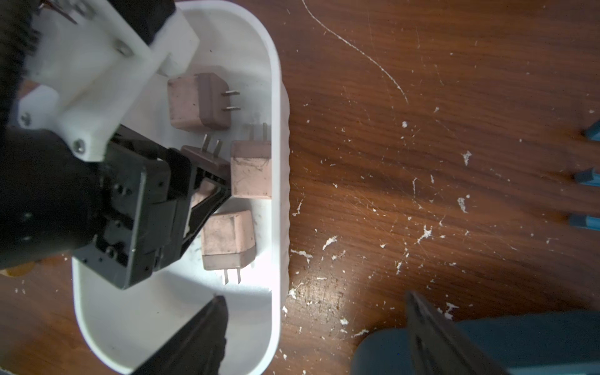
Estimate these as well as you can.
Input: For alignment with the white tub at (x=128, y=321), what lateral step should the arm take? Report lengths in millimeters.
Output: left: 159 mm
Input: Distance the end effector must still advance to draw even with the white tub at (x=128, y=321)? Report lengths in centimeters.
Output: around 5.2 cm
